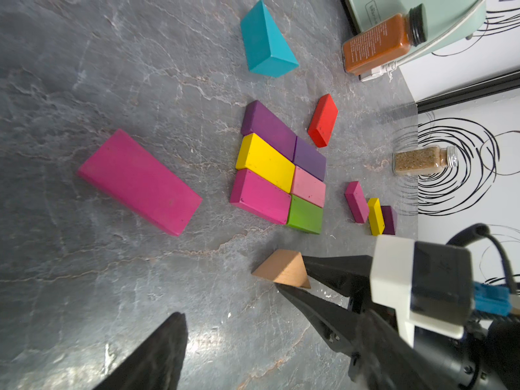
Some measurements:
> How much more forward travel do the fingers need to be level with the magenta brick at 354,194?
(A) 4.3 inches
(B) 9.1 inches
(B)
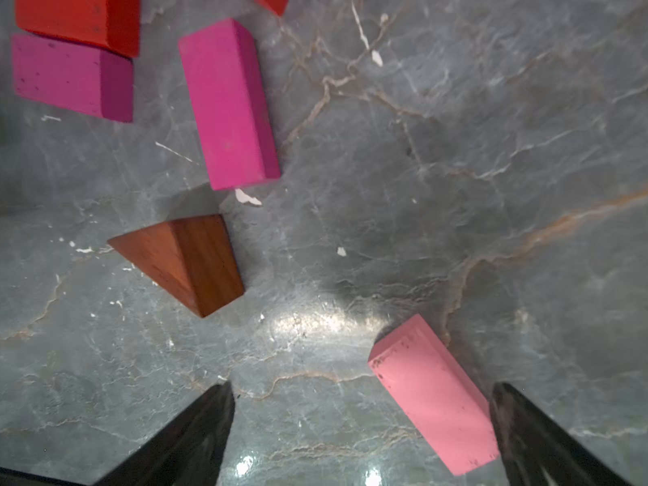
> How much more forward travel do the fingers need to be level with the small pink block at 220,63?
(A) 5.0 inches
(B) 2.7 inches
(C) 0.8 inches
(D) 1.4 inches
(B)
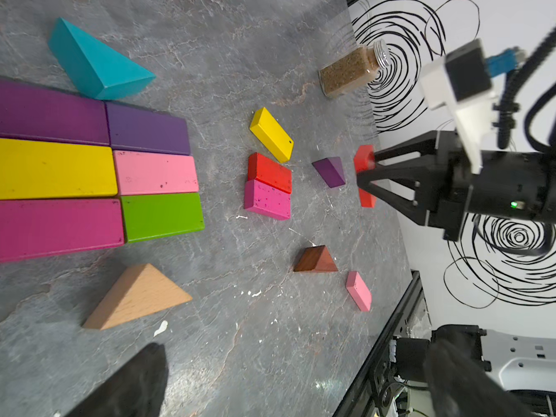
> How much more forward travel do the fingers need to be level with the slab at 28,228?
(A) 7.1 inches
(B) 4.0 inches
(C) 1.3 inches
(D) 2.3 inches
(D)
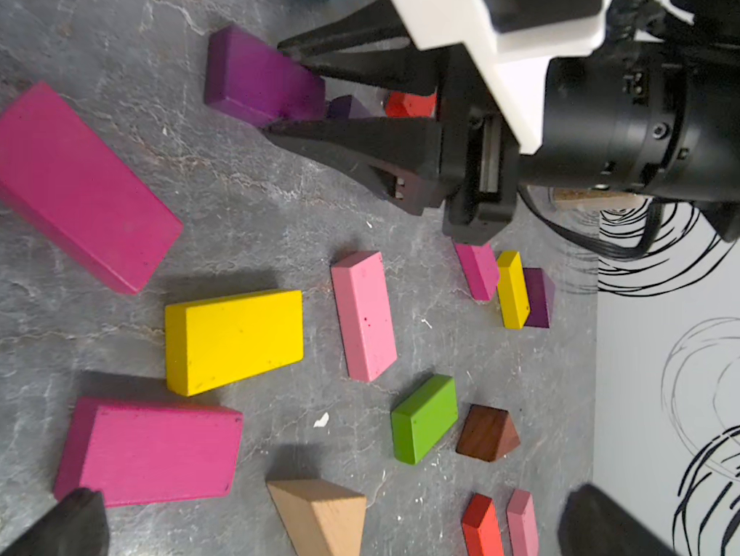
> How much more forward travel do the fingers need to be level with the yellow brick at 230,339?
(A) 6.0 inches
(B) 2.0 inches
(C) 3.4 inches
(C)
